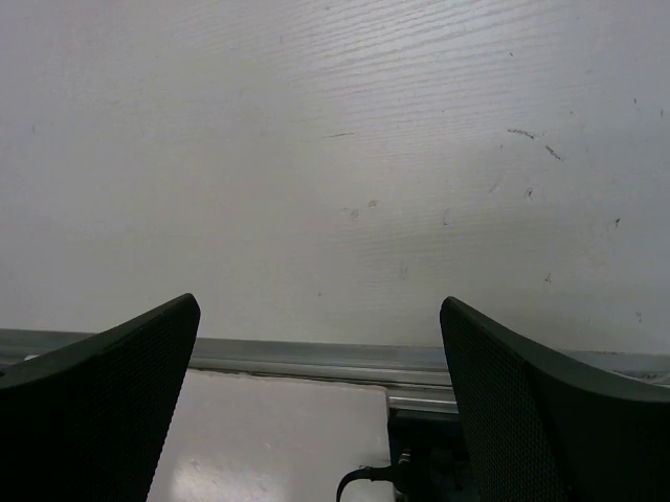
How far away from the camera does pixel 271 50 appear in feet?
0.93

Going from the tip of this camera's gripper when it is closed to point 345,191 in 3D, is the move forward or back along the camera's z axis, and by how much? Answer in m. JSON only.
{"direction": "forward", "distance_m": 0.139}

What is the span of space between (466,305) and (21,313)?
19.20 inches

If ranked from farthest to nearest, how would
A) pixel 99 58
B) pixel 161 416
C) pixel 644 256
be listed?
pixel 99 58 → pixel 644 256 → pixel 161 416

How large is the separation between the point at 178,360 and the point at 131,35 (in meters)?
0.30

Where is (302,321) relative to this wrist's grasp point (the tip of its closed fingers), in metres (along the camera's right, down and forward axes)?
(-0.020, 0.034, 0.175)

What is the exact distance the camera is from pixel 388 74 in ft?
0.86

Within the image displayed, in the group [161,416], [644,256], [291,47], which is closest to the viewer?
[161,416]

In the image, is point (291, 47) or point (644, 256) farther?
point (291, 47)

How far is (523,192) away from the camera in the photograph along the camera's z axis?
9.85 inches

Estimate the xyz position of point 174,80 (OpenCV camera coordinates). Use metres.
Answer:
(-0.124, -0.136, 0.313)

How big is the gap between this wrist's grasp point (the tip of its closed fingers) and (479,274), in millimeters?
158

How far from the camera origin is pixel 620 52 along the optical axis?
8.63 inches

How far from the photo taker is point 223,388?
360 millimetres

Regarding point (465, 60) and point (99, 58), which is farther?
point (99, 58)

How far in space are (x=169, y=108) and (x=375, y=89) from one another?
16.6cm

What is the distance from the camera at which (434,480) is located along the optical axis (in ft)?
1.01

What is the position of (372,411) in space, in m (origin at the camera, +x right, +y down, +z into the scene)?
(0.028, 0.119, 0.316)

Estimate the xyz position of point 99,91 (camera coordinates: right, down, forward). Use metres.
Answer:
(-0.196, -0.138, 0.338)

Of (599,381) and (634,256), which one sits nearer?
(599,381)

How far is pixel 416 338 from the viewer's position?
0.29m

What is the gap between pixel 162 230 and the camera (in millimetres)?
349

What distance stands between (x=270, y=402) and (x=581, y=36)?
0.33 meters

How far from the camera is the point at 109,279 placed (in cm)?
38.2

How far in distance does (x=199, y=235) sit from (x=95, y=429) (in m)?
0.26

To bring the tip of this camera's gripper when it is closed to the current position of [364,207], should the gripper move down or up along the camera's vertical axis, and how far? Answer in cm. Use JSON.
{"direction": "up", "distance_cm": 5.1}

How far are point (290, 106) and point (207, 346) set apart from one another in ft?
0.71
